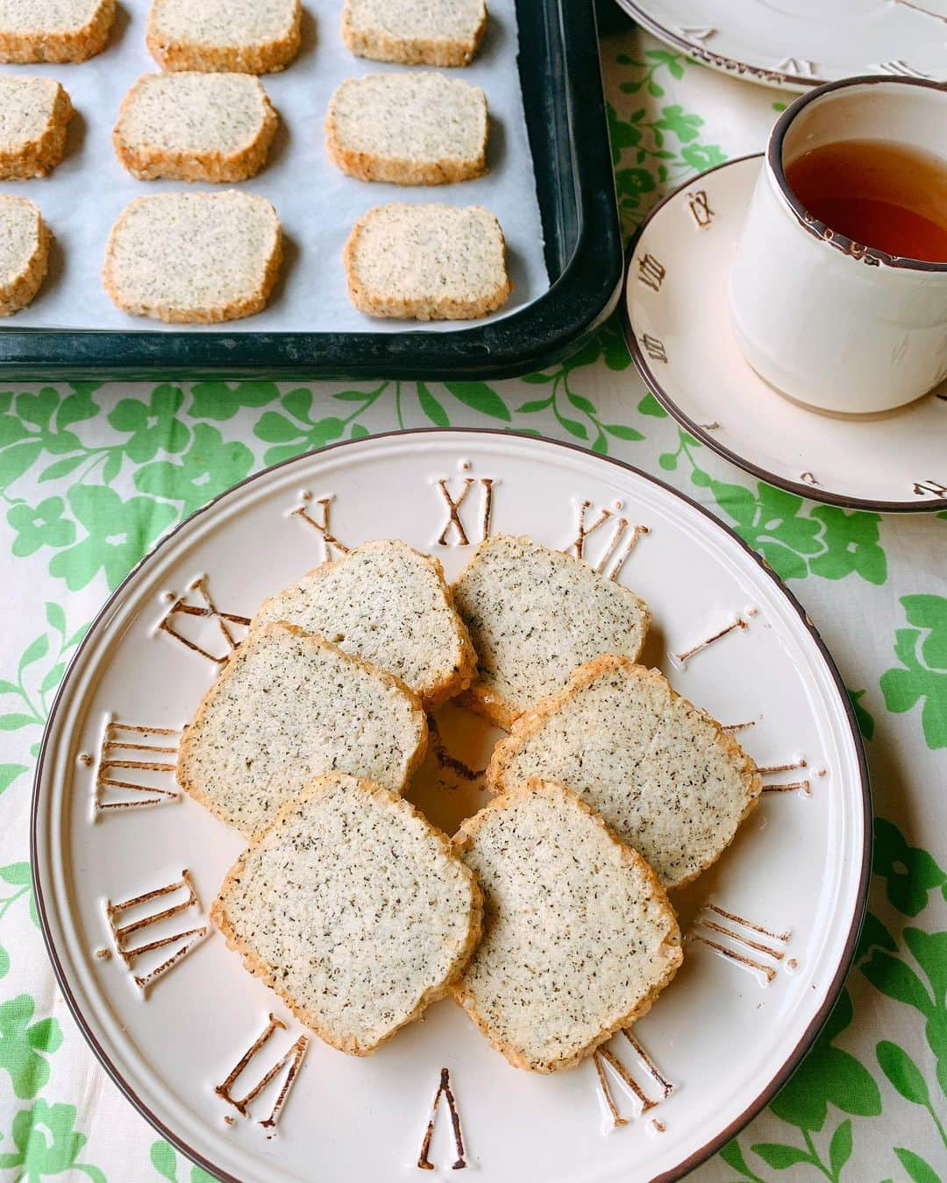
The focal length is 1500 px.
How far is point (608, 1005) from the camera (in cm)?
31.2
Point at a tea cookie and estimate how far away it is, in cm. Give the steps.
Location: (560, 928)
Endpoints: (544, 781), (577, 1062)
Apparent size = √((577 - 544)² + (1062 - 781)²) = 283 px
True size ≈ 6.0 cm
Depth = focal length × true size / apparent size = 1500 × 6.0 / 283 = 31.8 cm
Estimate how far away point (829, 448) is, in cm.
39.1
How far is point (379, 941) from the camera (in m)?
0.32
